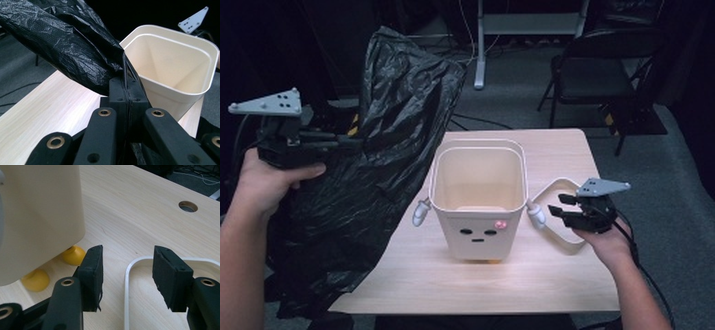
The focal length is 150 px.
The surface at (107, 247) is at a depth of 11.8 in.
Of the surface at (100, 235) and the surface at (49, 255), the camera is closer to the surface at (49, 255).
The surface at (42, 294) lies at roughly 9.5 in from the camera.
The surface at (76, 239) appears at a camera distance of 8.2 in.
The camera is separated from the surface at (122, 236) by 12.6 in.
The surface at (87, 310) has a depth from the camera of 3.1 in.
